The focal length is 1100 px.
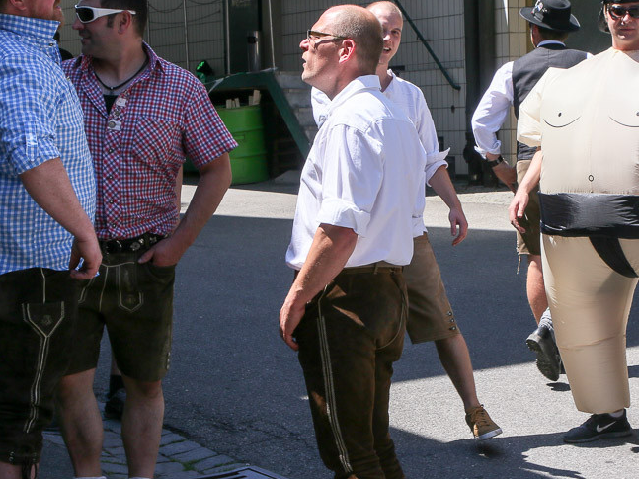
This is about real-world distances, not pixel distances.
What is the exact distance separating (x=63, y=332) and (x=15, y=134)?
2.08ft

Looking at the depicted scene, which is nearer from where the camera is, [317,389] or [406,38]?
[317,389]

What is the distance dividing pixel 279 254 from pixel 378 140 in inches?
265

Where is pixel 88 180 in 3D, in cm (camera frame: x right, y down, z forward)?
(-72, -18, 347)

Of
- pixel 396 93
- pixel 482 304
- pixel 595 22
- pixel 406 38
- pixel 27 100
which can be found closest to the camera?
pixel 27 100

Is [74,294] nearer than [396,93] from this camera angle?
Yes

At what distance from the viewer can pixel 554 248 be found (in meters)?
4.62

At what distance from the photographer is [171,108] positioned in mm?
3876

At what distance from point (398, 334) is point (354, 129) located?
65 centimetres

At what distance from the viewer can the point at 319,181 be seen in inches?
128

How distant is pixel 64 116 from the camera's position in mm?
3313

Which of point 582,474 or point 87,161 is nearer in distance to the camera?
point 87,161

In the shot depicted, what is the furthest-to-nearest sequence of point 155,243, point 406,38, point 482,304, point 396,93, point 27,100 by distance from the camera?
point 406,38
point 482,304
point 396,93
point 155,243
point 27,100

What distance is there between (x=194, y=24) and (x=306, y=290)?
1793 cm

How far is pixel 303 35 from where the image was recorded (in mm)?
16872

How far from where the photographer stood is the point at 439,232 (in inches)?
415

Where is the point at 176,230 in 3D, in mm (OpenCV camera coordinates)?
(-502, -31, 3906)

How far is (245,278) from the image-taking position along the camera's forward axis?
346 inches

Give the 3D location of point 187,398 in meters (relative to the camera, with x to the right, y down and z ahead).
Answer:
(-0.68, 0.82, 5.75)

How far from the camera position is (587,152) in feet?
14.4

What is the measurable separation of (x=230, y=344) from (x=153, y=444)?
280cm

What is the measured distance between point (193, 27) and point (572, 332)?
16.7m

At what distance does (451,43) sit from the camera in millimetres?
14631
